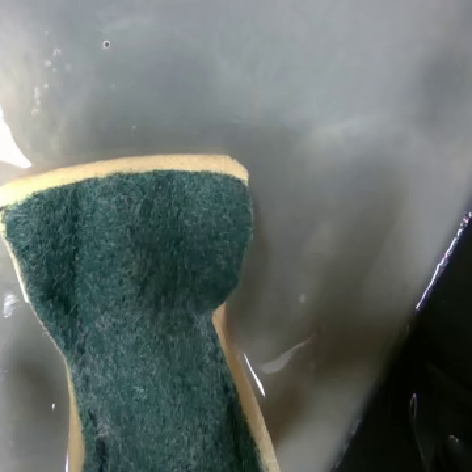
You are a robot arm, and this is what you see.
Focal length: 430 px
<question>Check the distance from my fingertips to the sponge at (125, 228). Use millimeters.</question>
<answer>39 mm</answer>
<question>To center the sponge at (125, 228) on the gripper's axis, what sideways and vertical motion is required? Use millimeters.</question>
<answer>left: 14 mm / up: 35 mm</answer>
